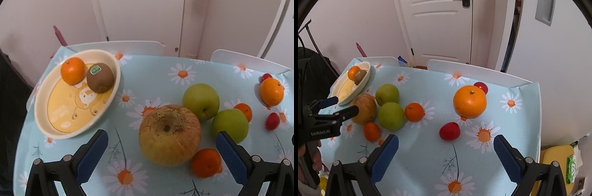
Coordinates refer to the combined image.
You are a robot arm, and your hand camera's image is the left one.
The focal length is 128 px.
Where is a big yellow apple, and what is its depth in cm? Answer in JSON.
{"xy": [169, 135], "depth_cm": 11.7}
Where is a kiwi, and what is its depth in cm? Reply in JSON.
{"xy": [100, 77], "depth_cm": 18.7}
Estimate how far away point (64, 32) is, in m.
0.623
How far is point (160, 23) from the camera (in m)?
1.016
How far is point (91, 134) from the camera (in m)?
0.173
